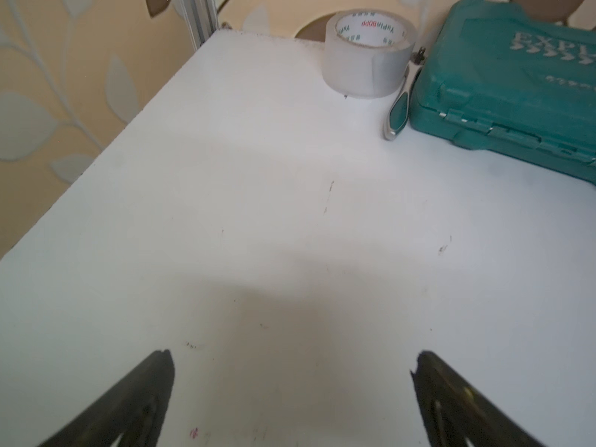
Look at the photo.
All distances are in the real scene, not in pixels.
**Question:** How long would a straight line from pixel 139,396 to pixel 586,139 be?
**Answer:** That's roughly 31.0 centimeters.

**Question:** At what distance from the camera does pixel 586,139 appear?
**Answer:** It's about 19.2 centimeters away.

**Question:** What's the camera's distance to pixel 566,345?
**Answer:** That's 15.4 centimeters.

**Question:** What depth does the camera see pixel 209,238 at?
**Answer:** That's 19.2 centimeters.

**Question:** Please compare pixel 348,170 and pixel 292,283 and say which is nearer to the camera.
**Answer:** Should be pixel 292,283.

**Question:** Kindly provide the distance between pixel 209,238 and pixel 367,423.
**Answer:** Somewhere around 15.0 centimeters.

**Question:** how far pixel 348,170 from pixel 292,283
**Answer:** Best guess: 11.2 centimeters.

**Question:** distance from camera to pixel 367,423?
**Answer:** 13.5 centimeters, roughly.

